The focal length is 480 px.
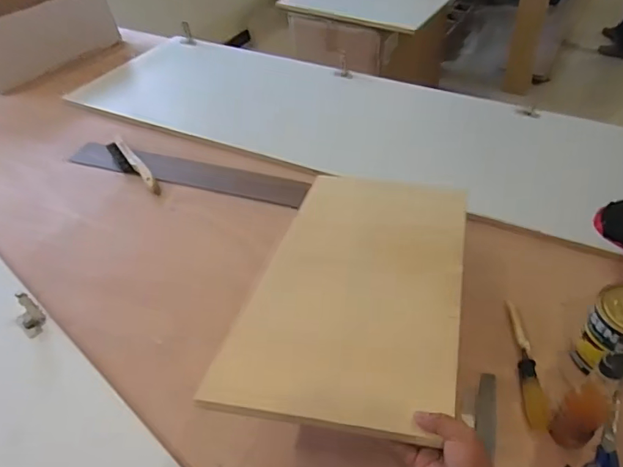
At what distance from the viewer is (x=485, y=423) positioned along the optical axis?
0.659 meters

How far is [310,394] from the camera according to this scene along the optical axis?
1.860ft

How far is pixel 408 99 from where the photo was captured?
1420mm

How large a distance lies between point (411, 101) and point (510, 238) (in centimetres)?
60.3

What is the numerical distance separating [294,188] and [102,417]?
25.25 inches

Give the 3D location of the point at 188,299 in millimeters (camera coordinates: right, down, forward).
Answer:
(-223, 126, 909)

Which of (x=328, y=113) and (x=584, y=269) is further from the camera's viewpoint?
(x=328, y=113)

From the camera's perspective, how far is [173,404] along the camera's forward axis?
29.20 inches

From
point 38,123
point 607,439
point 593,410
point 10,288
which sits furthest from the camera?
point 38,123

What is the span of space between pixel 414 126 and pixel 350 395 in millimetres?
1027

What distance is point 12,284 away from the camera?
0.947 meters

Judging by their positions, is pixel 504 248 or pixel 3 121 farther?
pixel 3 121

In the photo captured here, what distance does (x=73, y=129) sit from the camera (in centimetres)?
133.5

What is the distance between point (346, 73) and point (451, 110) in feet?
1.146

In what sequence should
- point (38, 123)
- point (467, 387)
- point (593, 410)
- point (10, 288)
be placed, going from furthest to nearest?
point (38, 123)
point (10, 288)
point (467, 387)
point (593, 410)

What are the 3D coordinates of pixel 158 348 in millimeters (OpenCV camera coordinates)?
(-254, 196, 828)

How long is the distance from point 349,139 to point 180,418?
0.985 metres

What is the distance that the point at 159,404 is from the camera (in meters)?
0.742

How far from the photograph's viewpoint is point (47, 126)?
1354 millimetres

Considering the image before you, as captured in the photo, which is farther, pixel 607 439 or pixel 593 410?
pixel 607 439

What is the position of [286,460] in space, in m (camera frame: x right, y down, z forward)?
(-0.034, 0.322, 0.657)

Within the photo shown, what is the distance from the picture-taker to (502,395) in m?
0.683

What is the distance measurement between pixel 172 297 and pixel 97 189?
403 millimetres
